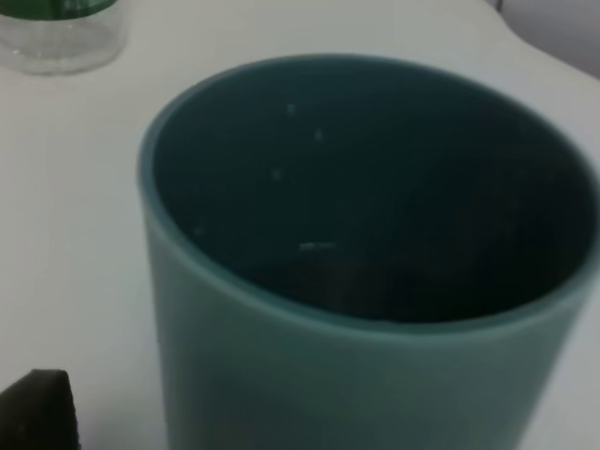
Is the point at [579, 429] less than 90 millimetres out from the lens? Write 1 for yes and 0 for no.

0

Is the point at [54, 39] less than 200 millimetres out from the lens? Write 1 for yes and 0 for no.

0

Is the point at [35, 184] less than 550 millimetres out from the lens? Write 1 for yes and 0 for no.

1

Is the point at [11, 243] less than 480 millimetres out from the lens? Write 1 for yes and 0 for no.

1

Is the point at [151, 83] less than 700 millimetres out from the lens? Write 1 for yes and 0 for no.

1

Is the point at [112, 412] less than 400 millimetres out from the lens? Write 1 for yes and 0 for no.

1

